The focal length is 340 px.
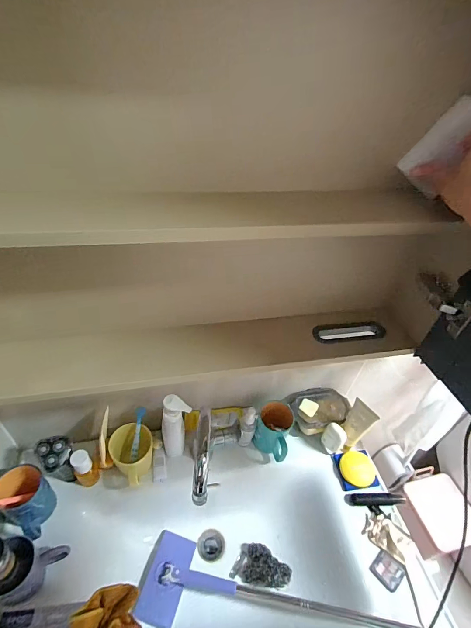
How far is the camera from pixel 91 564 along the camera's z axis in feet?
2.132

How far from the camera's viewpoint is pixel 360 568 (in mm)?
667

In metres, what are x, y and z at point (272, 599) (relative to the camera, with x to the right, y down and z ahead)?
(0.071, 0.546, 0.643)

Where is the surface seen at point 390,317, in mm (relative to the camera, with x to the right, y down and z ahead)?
(295, 6, 638)

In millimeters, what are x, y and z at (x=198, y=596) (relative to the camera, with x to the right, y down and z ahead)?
(-75, 566, 673)

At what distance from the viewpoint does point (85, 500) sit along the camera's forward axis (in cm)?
69.6

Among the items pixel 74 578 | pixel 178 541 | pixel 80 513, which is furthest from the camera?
pixel 178 541

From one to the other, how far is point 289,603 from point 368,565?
0.172 metres

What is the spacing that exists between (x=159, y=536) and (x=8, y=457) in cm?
36.7

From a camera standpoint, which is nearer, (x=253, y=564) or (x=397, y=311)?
(x=397, y=311)

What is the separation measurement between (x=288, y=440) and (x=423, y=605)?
1.241 feet

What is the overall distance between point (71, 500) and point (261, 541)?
1.445 feet

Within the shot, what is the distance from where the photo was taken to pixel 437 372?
54.9cm

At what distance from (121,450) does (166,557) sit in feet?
0.819

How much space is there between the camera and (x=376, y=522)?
0.714m

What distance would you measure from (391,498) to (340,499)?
11.0cm

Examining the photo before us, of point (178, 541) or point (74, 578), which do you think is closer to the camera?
point (74, 578)

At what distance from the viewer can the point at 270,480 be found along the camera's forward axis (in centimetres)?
83.9

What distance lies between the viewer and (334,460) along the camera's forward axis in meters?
0.804

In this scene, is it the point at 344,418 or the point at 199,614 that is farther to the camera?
the point at 344,418

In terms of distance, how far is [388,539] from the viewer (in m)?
0.691

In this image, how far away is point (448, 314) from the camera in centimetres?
51.5

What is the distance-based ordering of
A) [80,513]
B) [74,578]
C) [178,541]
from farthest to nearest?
[178,541] → [80,513] → [74,578]
